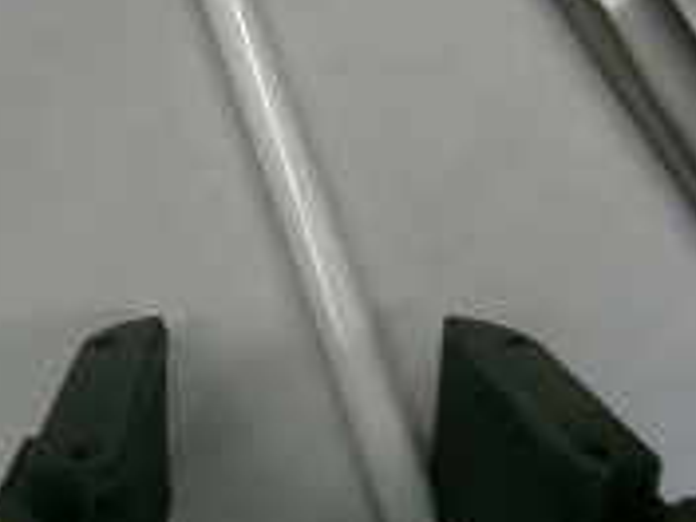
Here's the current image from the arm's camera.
The distance from the camera to point (440,120) is twelve centimetres.
The camera's distance to point (116,444) comes out to seven centimetres.
Between point (136,464) and point (290,33), the one more in the foreground is point (136,464).
